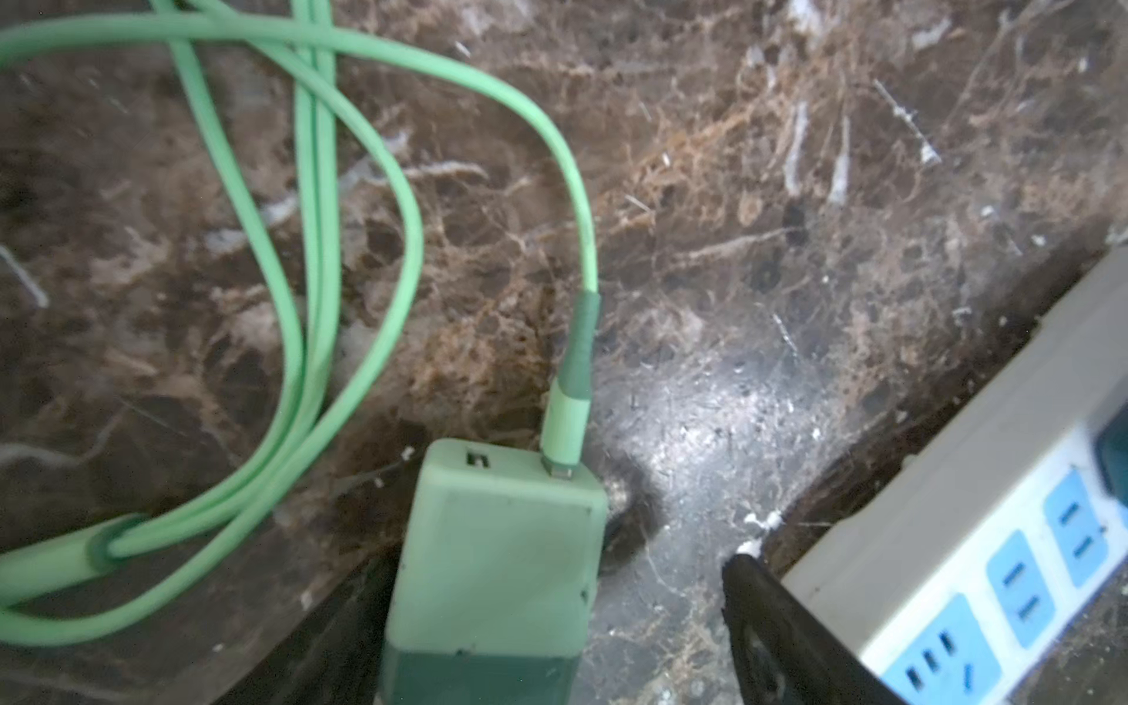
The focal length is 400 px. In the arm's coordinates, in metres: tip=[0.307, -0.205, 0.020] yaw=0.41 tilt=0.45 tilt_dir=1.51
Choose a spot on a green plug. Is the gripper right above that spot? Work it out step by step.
Green plug: at (500, 561)
Spot straight below the gripper: (555, 580)
Gap right in the picture ≈ -0.014 m
Gap up in the picture ≈ 0.014 m
Picture right, in the arm's axes = (cos(yaw), sin(yaw)) = (cos(0.41), sin(0.41)) = (0.917, 0.399)
Picture up, in the arm's axes = (-sin(yaw), cos(yaw)) = (-0.399, 0.917)
Move = gap right × picture right + gap up × picture up = -0.014 × (0.917, 0.399) + 0.014 × (-0.399, 0.917) = (-0.018, 0.007) m
New position = tip + move = (0.307, -0.205) + (-0.018, 0.007) = (0.289, -0.198) m
Distance to move = √((-0.018)² + 0.007²) = 0.019 m
Lined up (within 0.02 m)? 0.019 < 0.02, so yes
